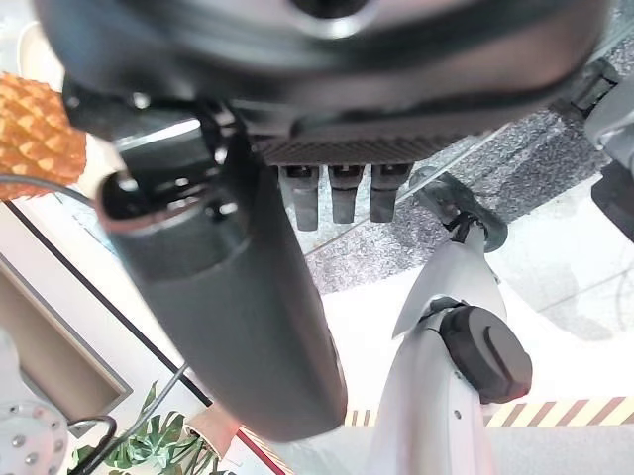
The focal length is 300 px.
Guess how far the spot at pixel (281, 246) is from the lens.
(A) 29 millimetres
(B) 18 millimetres
(C) 74 millimetres
(D) 46 millimetres
C
What depth would a depth sensor at the camera report for the spot at pixel (224, 395)?
(A) 151 millimetres
(B) 81 millimetres
B
please estimate depth for the spot at pixel (264, 122)
(A) 113 millimetres
(B) 209 millimetres
(C) 33 millimetres
(D) 61 millimetres
D
Tell me how far into the scene the spot at pixel (489, 185) sits, measured from the camera.
(A) 643 millimetres
(B) 6232 millimetres
(C) 2923 millimetres
(D) 1371 millimetres
A
